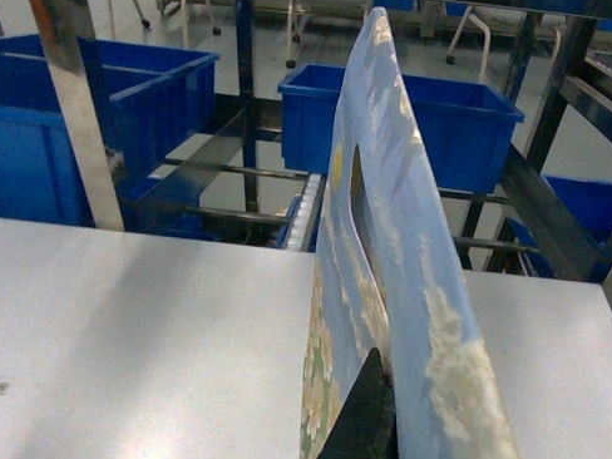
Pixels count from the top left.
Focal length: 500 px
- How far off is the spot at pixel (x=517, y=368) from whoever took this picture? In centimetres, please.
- Approx. 50.6 cm.
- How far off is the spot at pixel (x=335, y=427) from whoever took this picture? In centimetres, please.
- Approx. 7.4 cm.
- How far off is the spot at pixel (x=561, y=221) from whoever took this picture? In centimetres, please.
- Approx. 83.2 cm.
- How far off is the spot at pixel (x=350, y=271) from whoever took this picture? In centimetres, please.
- Approx. 11.9 cm.
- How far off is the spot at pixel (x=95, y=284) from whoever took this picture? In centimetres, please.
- Approx. 58.3 cm.
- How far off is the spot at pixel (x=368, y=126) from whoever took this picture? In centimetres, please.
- Approx. 10.5 cm.
